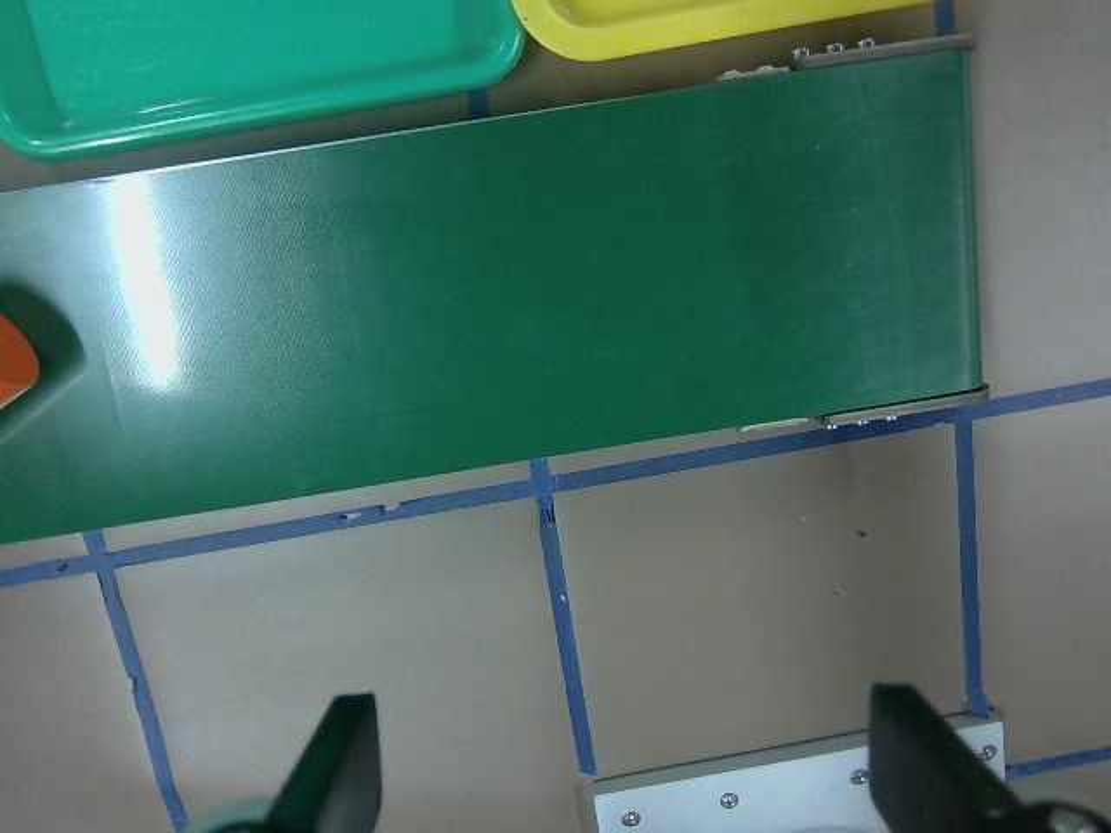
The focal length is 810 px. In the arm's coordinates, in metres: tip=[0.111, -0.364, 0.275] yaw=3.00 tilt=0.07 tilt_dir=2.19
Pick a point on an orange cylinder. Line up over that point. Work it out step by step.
Orange cylinder: pixel (18, 354)
Spot straight below the gripper: (557, 441)
Error right in the picture ≈ -0.230 m
Error up in the picture ≈ 0.059 m
Picture right, in the arm's axes = (cos(yaw), sin(yaw)) = (cos(3.00), sin(3.00)) = (-0.990, 0.141)
Picture up, in the arm's axes = (-sin(yaw), cos(yaw)) = (-0.141, -0.990)
Move = error right × picture right + error up × picture up = -0.230 × (-0.990, 0.141) + 0.059 × (-0.141, -0.990) = (0.219, -0.091) m
Goal = tip + move = (0.111, -0.364) + (0.219, -0.091) = (0.330, -0.455) m
Distance to move = √(0.219² + (-0.091)²) = 0.237 m
Lined up before the move (within 0.02 m)? 0.237 ≥ 0.02, so no
